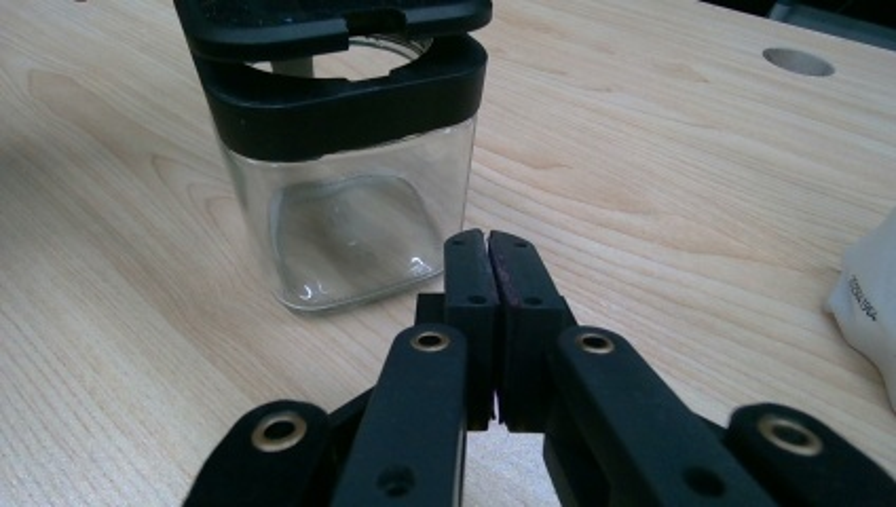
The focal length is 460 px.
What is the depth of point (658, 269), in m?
0.185
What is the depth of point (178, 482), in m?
0.120
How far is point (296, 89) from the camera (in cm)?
10.6
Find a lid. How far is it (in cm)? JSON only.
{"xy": [241, 30], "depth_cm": 9.6}
